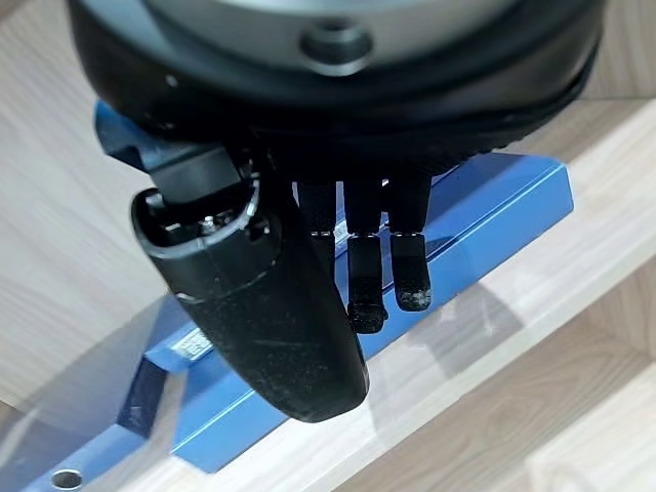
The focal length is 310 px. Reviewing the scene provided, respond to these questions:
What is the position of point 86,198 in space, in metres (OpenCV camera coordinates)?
(-0.302, -0.072, 0.388)

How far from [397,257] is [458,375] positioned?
7.3cm

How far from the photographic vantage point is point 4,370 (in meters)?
0.41

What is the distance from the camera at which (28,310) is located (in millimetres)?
406

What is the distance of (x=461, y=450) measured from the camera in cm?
40.9

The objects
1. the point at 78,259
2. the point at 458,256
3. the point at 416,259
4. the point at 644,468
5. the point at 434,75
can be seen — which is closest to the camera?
the point at 434,75

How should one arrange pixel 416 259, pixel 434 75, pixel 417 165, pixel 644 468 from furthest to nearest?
pixel 644 468 > pixel 416 259 > pixel 417 165 > pixel 434 75

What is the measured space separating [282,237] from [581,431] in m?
0.47

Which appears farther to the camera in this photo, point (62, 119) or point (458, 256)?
point (62, 119)

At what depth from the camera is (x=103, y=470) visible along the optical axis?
25.3cm

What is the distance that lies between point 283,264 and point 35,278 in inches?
19.70

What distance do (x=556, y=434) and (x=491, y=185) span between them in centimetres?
35.1

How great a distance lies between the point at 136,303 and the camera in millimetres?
440

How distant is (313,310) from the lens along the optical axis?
71mm

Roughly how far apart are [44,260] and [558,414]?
26.49 inches

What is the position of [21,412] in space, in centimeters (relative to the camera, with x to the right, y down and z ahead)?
(-40.8, 20.9, 40.4)

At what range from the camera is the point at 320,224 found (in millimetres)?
136

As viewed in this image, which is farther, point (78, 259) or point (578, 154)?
point (78, 259)

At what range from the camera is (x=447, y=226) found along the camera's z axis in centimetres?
19.5

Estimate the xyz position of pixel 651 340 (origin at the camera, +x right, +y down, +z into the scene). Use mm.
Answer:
(360, 95, 339)

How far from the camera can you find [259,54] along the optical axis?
0.142 ft

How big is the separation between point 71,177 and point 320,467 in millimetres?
427

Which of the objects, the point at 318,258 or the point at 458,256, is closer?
the point at 318,258
